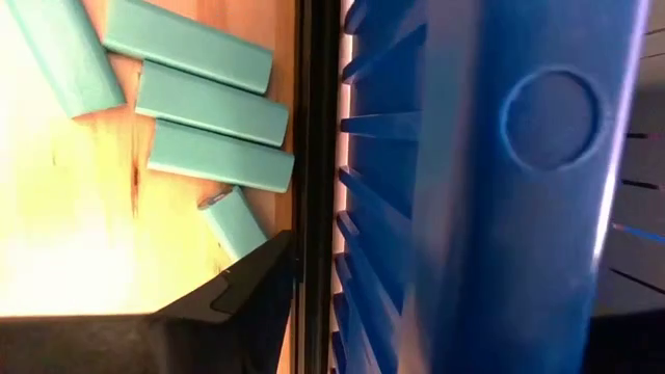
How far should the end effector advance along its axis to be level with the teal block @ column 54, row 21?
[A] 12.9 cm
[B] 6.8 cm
[B] 6.8 cm
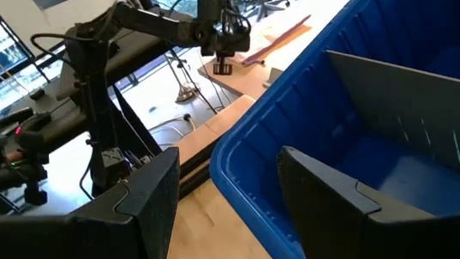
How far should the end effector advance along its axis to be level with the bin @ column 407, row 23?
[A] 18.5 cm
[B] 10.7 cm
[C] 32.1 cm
[C] 32.1 cm
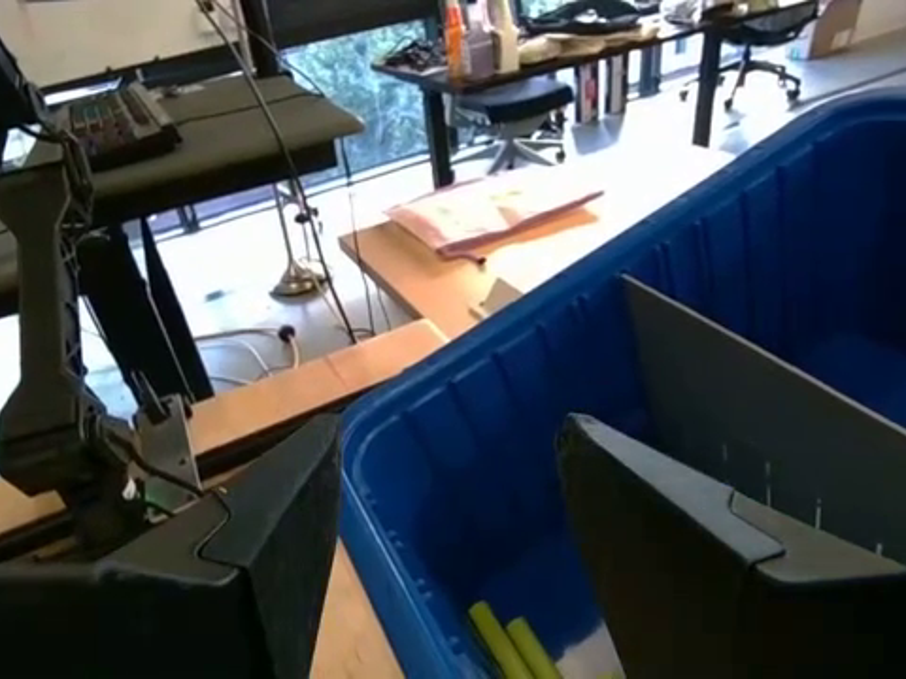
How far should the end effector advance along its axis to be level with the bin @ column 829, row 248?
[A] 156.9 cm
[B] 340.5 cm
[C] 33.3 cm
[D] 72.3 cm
[C] 33.3 cm
